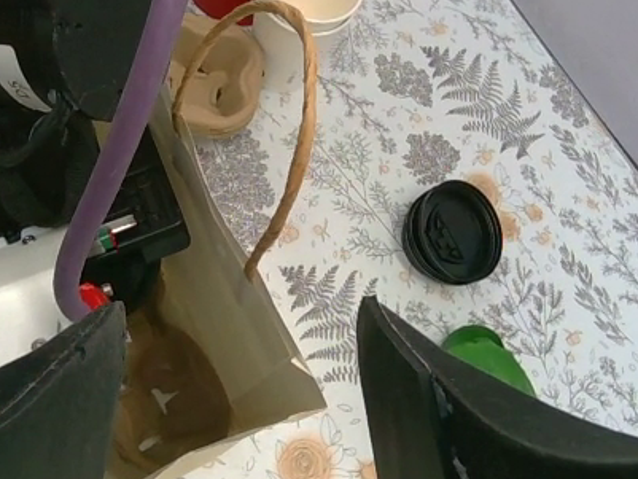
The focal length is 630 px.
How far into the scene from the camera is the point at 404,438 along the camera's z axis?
4.25 inches

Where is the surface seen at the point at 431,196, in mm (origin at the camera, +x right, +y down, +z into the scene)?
(99, -39, 575)

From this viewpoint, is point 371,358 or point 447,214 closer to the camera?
point 371,358

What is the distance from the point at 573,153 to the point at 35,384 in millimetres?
683

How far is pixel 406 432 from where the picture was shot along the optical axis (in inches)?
4.20

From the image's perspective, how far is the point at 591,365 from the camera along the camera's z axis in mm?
605

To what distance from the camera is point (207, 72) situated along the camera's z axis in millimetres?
568

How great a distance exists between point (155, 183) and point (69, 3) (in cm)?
12.9

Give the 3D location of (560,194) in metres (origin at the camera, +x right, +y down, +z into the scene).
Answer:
(0.243, -0.045, 0.664)

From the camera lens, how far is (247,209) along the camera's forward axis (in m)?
0.56

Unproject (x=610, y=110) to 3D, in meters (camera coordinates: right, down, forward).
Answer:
(0.319, -0.143, 0.726)

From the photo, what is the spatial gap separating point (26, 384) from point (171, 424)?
39.0 centimetres

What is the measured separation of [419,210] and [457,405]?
480 millimetres

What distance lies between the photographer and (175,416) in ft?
1.50

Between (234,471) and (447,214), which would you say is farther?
(447,214)

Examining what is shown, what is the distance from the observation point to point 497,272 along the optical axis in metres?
0.61

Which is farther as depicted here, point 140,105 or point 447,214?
point 447,214

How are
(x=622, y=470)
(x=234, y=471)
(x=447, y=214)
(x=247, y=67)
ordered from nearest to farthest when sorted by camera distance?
1. (x=622, y=470)
2. (x=234, y=471)
3. (x=247, y=67)
4. (x=447, y=214)

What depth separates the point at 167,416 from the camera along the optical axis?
0.46m

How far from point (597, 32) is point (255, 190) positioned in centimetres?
41.9

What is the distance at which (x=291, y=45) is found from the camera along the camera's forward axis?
0.53m

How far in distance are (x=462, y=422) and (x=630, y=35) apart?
704 millimetres

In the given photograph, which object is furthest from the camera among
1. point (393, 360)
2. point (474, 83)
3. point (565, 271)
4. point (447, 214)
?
point (474, 83)
